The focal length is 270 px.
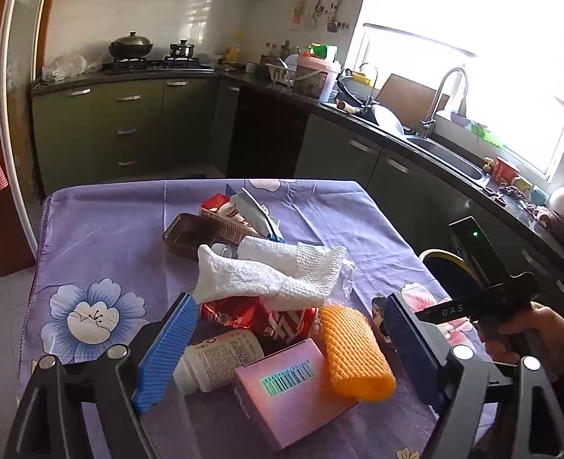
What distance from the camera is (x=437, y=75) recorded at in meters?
1.172

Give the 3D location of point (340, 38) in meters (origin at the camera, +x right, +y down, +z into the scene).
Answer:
(0.383, -1.276, 1.450)

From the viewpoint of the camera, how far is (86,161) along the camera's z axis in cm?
132.7

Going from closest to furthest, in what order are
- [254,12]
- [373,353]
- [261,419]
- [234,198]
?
[261,419]
[373,353]
[234,198]
[254,12]

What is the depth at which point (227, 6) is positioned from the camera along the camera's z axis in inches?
66.17

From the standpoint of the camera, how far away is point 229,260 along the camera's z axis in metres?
0.259

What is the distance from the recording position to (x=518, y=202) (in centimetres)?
79.2

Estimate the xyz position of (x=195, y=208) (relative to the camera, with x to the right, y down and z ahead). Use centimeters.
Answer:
(-14.4, -3.5, 43.9)

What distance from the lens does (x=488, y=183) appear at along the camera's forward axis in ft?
2.814

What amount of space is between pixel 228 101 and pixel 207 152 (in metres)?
0.472

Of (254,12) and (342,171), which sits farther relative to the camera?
(254,12)

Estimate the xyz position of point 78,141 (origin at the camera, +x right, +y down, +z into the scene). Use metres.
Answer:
(-1.227, -0.520, 1.224)

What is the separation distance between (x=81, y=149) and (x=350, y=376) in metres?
1.778

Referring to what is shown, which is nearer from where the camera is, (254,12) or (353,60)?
(353,60)

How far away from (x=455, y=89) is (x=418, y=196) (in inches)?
31.02

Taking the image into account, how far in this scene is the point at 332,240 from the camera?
1.478 feet

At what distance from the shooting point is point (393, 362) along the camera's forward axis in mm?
279

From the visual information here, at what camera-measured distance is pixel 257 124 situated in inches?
57.19

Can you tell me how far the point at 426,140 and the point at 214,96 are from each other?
4.538 feet

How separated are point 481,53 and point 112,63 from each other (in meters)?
2.303

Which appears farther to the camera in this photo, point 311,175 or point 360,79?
point 360,79

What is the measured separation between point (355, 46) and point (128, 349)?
1912 mm

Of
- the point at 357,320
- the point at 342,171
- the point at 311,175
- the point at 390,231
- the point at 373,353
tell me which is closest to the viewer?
the point at 373,353
